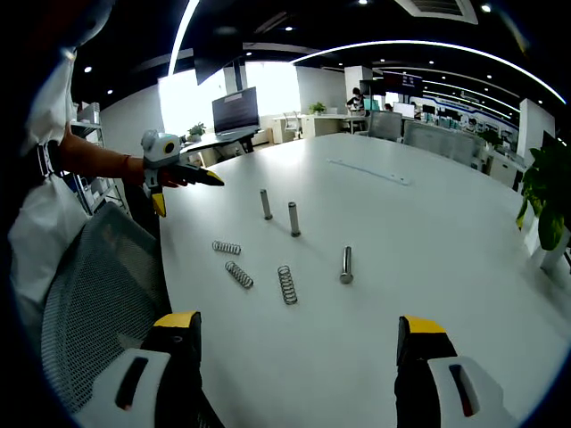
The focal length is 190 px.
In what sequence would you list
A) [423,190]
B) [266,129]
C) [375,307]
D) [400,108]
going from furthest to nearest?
[266,129] > [400,108] > [423,190] > [375,307]

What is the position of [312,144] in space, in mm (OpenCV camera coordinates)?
(89, -413, 882)

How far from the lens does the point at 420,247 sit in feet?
0.833

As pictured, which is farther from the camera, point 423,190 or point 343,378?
point 423,190

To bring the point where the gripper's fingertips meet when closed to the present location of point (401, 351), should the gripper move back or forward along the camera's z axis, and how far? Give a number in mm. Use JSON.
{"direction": "back", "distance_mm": 53}

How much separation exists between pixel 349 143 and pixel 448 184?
22.52 inches

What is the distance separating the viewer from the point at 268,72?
11.763 feet

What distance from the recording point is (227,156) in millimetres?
2440

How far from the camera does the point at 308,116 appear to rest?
11.645ft

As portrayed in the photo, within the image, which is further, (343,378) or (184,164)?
(184,164)

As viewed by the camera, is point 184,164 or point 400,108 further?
point 400,108

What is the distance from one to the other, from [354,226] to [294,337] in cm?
20.9

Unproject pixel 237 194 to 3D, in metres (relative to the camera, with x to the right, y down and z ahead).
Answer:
(-0.148, -0.084, 0.469)

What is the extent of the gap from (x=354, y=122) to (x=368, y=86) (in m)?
0.946

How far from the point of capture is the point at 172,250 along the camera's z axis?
307 millimetres

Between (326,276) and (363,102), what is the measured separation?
4394 millimetres

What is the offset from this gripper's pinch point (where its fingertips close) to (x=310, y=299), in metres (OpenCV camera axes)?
(0.015, 0.023, 0.085)

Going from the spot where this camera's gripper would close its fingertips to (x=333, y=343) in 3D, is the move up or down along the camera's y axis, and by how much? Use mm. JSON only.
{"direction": "down", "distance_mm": 56}

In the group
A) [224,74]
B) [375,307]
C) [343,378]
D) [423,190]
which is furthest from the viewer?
[224,74]

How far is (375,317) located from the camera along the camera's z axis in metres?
0.179

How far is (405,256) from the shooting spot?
0.244 m

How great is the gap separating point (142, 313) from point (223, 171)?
593 mm

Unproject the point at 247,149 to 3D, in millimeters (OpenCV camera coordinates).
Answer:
(-277, -458, 1019)

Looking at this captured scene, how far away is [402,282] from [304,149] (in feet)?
2.438

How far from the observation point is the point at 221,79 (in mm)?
3102

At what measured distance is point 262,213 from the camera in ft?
1.242

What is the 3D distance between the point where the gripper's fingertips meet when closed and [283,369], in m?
0.079
